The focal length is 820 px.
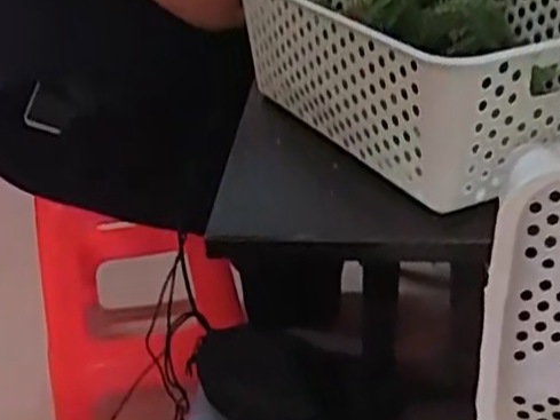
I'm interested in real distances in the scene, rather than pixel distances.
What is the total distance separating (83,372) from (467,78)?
103.8cm

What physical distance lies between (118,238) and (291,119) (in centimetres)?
90.1

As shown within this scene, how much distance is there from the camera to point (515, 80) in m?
0.492

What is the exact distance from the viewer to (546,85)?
1.664 ft

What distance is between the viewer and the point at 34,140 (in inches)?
42.54

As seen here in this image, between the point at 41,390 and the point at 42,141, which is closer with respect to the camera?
the point at 42,141

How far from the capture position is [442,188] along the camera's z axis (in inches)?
20.63

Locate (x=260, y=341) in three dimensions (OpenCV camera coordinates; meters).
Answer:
(-0.024, 0.162, 1.001)

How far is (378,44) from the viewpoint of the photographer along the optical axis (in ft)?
1.707

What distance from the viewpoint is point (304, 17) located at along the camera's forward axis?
59.6 centimetres

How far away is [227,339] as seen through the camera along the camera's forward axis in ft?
3.352

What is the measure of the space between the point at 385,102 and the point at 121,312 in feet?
3.907

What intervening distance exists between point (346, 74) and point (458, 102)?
10.3cm

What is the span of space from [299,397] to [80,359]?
19.56 inches

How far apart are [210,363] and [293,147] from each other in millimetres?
457

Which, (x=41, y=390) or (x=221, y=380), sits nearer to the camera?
(x=221, y=380)

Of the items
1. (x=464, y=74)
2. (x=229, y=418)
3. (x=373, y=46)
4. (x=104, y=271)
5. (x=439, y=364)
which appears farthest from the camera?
(x=104, y=271)

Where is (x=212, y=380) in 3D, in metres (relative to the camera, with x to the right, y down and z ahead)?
(-0.087, 0.219, 1.039)

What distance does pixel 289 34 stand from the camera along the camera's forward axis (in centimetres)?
63.3

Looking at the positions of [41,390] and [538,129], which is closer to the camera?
[538,129]

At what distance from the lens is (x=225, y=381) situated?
103.2 cm

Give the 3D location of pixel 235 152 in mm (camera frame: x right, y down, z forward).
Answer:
(-37, -48, 684)

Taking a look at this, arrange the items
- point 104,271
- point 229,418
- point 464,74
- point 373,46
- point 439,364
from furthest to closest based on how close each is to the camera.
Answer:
point 104,271, point 229,418, point 439,364, point 373,46, point 464,74
